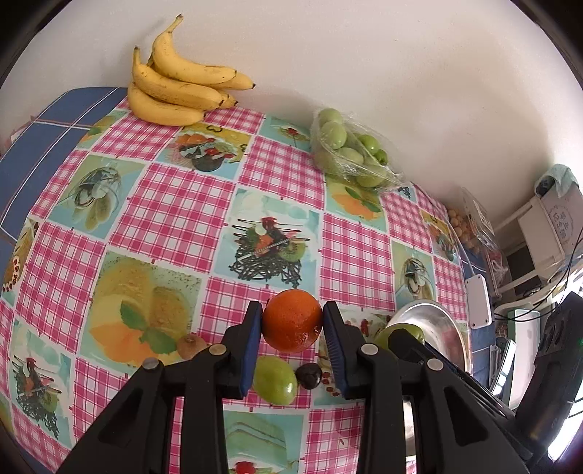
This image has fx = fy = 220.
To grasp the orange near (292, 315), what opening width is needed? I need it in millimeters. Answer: about 32 mm
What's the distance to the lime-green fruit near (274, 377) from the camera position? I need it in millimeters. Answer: about 166 mm
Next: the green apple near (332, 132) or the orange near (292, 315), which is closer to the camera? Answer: the orange
